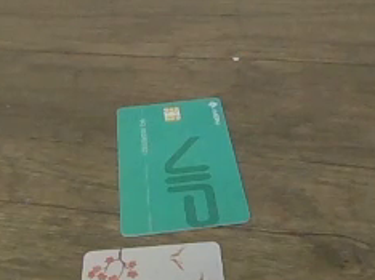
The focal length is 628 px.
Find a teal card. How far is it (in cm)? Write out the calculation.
Location: (182, 168)
Opposite edges: (117, 173), (237, 160)
Apparent size = √((237 - 117)² + (173 - 160)²) = 121 px
True size ≈ 5.6 cm
Distance from the camera = focal length × true size / apparent size = 628 × 5.6 / 121 = 29.1 cm
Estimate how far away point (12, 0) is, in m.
0.438
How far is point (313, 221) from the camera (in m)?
0.259
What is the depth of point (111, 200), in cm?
27.4
